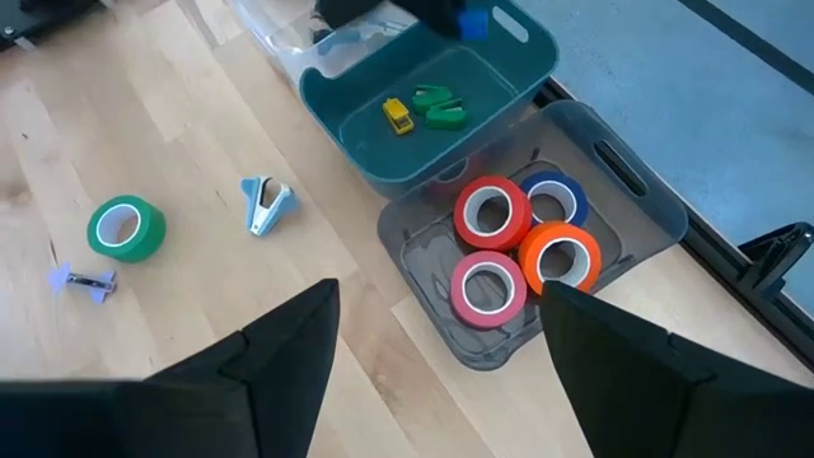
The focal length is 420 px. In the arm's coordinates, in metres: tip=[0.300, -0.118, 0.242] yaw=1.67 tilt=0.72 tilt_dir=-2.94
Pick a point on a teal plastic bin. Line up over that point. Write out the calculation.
Teal plastic bin: pixel (515, 62)
Where the gripper would land: (447, 354)
Error right in the image ~ 0.075 m
Error up in the image ~ 0.270 m
Image right, in the arm's axes = (cos(yaw), sin(yaw)) = (cos(1.67), sin(1.67)) = (-0.099, 0.995)
Image up, in the arm's axes = (-sin(yaw), cos(yaw)) = (-0.995, -0.099)
Move = error right * image right + error up * image up = 0.075 * (-0.099, 0.995) + 0.270 * (-0.995, -0.099) = (-0.276, 0.048) m
Goal = tip + move = (0.300, -0.118) + (-0.276, 0.048) = (0.024, -0.070) m
Length of the move = sqrt((-0.276)**2 + 0.048**2) = 0.280 m
Lined up to begin with (within 0.02 m)? 0.280 >= 0.02, so no
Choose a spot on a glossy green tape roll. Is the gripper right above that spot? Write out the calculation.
Glossy green tape roll: pixel (126, 229)
Where the gripper would land: (447, 354)
Error right in the image ~ -0.305 m
Error up in the image ~ 0.116 m
Image right, in the arm's axes = (cos(yaw), sin(yaw)) = (cos(1.67), sin(1.67)) = (-0.099, 0.995)
Image up, in the arm's axes = (-sin(yaw), cos(yaw)) = (-0.995, -0.099)
Move = error right * image right + error up * image up = -0.305 * (-0.099, 0.995) + 0.116 * (-0.995, -0.099) = (-0.085, -0.315) m
Goal = tip + move = (0.300, -0.118) + (-0.085, -0.315) = (0.215, -0.433) m
Length of the move = sqrt((-0.085)**2 + (-0.315)**2) = 0.326 m
Lined up (within 0.02 m)? 0.326 >= 0.02, so no
